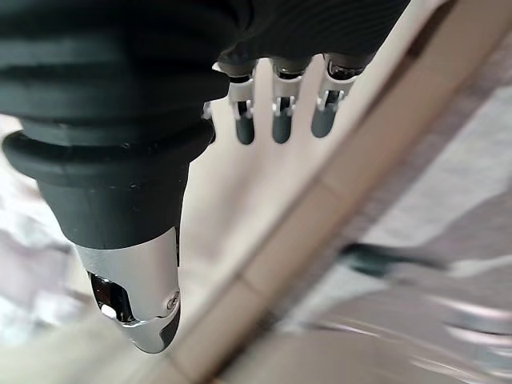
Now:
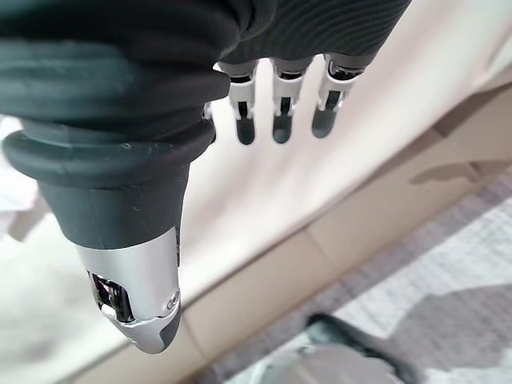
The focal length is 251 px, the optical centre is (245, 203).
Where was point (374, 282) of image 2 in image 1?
[389, 203]
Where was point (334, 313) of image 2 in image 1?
[362, 239]
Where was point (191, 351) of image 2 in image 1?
[255, 301]
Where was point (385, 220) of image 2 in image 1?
[384, 151]
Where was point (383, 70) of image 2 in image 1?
hidden
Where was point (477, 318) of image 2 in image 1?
[488, 206]
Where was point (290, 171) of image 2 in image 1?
[292, 138]
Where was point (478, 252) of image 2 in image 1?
[479, 148]
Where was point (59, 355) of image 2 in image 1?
hidden
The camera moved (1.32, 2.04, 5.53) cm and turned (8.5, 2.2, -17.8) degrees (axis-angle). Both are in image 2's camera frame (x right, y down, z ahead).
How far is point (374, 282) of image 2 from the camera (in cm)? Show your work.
Match in image 1: (389, 203)
Lens distortion: small
With the camera's turn undone = (389, 203) rotated by (-8.5, -2.2, 17.8) degrees = (367, 283)
Disparity in x = 367 − 374 = -7 px, too small to triangulate
Depth ≈ 51.8 cm
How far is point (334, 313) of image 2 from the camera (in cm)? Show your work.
Match in image 1: (362, 239)
Lens distortion: small
With the camera's turn undone = (362, 239) rotated by (-8.5, -2.2, 17.8) degrees = (333, 311)
Disparity in y = 311 − 313 = -2 px, too small to triangulate
Depth ≈ 51.3 cm
